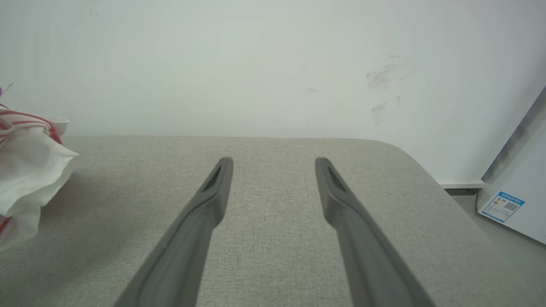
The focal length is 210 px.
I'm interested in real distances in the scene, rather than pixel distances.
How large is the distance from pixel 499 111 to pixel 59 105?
1371 mm

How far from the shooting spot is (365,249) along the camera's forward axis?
0.211 feet

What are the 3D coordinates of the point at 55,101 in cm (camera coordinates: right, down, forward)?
(-64.0, -14.7, 58.6)

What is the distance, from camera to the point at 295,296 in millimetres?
208

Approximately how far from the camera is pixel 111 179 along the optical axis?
0.333m

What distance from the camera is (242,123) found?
25.02 inches

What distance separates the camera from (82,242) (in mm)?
240

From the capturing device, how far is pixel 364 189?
1.120 ft

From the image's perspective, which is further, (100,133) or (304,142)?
(100,133)

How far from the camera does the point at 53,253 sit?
0.227m

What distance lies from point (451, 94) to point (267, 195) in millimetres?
663

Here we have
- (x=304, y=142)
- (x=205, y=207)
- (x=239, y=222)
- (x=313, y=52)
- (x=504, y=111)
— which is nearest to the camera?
(x=205, y=207)

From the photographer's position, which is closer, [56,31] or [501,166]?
[56,31]

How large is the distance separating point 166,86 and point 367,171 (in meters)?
0.549

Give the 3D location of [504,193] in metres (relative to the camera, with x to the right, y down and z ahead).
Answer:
(0.831, 0.152, 0.698)

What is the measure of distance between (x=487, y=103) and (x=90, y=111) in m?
1.220

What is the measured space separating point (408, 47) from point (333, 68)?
0.200 meters

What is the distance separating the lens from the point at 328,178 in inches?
3.57

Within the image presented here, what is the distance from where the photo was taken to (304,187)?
33.6 cm

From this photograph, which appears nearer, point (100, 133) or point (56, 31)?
point (56, 31)

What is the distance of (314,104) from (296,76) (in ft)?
0.316

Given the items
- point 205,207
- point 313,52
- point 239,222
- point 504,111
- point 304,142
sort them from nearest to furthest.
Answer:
point 205,207, point 239,222, point 304,142, point 313,52, point 504,111

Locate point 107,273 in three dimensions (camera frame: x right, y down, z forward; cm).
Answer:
(-17.6, 13.1, 21.4)
